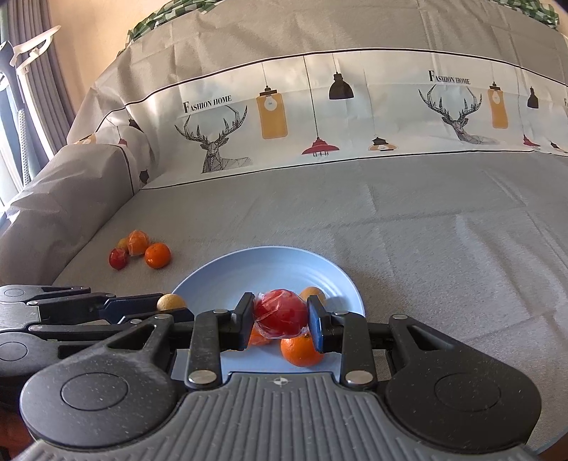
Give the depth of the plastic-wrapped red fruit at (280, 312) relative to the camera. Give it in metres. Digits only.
0.126
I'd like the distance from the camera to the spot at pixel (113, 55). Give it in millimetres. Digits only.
643
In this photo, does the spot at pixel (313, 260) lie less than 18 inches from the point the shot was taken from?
yes
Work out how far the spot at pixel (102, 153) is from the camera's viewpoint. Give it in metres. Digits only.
0.455
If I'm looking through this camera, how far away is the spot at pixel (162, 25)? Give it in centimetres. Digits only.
50.4
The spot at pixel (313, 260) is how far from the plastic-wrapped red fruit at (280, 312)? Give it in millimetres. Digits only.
156
